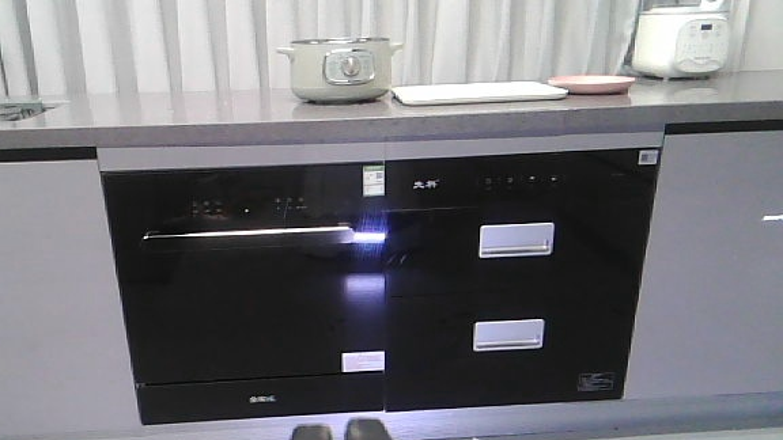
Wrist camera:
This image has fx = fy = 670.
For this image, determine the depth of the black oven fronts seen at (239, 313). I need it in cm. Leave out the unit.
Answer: 149.7
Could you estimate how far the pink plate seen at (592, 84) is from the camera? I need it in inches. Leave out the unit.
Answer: 60.4
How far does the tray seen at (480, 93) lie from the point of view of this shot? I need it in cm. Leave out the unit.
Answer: 156.8
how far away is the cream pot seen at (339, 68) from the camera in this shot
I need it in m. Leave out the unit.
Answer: 1.489
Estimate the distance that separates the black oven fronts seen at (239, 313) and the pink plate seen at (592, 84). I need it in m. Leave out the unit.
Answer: 0.950
